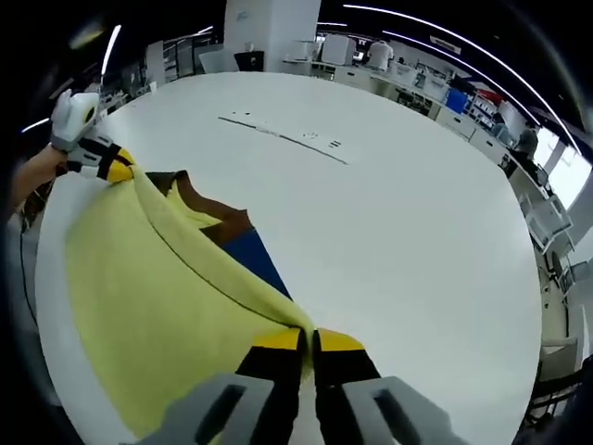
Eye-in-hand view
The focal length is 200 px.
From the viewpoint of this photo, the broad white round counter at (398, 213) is 19.7 cm away.
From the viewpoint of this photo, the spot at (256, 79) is 60.6 cm away.
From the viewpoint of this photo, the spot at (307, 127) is 29.8 cm away.
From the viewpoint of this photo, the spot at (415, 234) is 18.2 cm away.
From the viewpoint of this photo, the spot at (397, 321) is 12.9 cm away.
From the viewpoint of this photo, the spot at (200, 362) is 9.7 cm away.
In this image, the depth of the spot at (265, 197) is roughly 19.1 cm.
